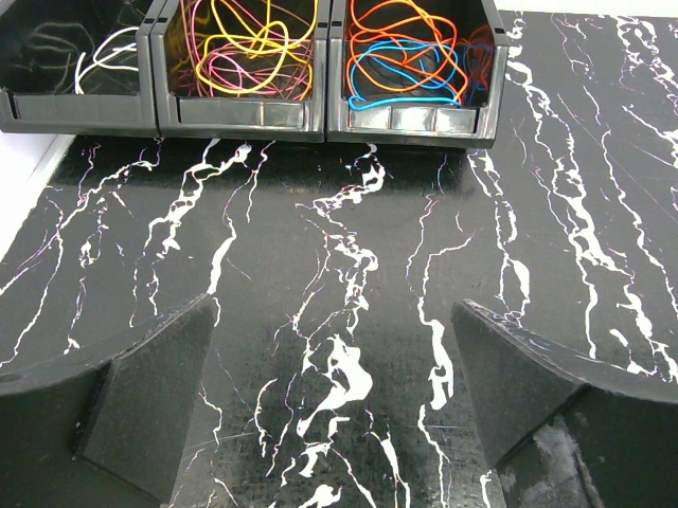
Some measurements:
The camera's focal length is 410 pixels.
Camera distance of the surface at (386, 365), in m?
0.236

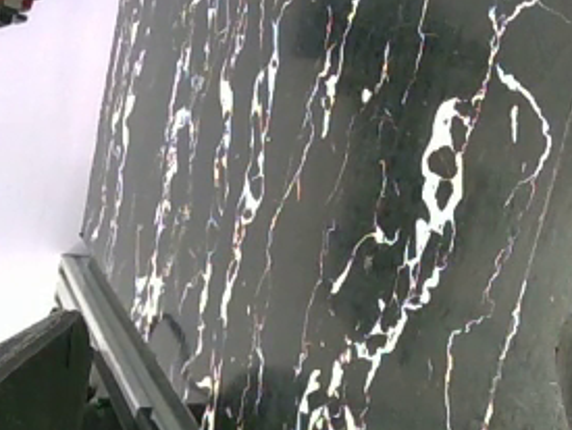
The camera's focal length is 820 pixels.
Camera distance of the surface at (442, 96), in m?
0.272

